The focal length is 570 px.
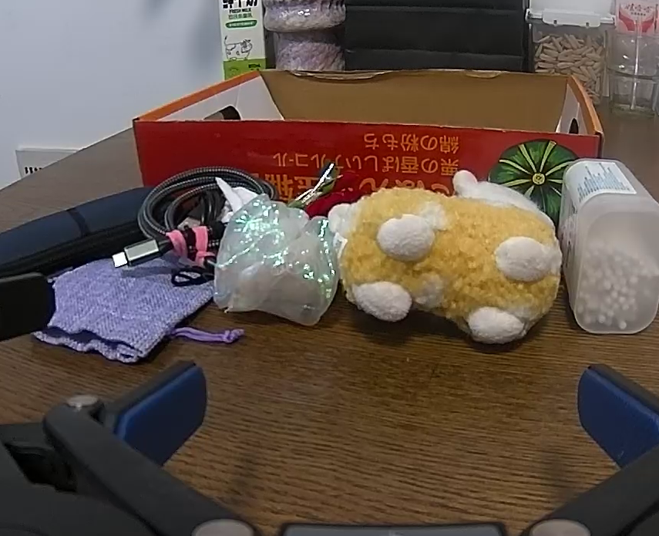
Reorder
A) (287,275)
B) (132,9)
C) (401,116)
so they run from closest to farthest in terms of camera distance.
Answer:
1. (287,275)
2. (401,116)
3. (132,9)

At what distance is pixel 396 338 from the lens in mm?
273

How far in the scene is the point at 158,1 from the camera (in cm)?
101.1

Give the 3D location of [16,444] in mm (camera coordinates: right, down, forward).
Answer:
(-52, 29, 81)

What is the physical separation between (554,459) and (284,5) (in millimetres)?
772

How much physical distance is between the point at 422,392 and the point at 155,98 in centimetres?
104.5

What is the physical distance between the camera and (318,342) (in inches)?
10.84

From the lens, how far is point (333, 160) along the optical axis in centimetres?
37.1

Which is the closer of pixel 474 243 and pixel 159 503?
pixel 159 503

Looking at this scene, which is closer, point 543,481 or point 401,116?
point 543,481

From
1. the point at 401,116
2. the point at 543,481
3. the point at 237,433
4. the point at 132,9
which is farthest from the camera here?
the point at 132,9

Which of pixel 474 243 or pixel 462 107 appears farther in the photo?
pixel 462 107

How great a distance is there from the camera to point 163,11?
1015 mm

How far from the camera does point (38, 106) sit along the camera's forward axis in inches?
50.09

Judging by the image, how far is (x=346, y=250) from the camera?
0.821ft

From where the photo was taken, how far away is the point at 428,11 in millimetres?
725

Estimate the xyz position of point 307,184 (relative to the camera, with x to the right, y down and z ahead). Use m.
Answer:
(-0.015, -0.056, 0.385)

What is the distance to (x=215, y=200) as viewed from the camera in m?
0.360

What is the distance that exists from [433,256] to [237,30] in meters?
0.752

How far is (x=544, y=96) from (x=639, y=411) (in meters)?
0.486

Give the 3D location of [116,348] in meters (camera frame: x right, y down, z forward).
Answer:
(-0.105, 0.040, 0.269)

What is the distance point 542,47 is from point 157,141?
0.534m

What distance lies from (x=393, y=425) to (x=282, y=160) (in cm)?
21.7
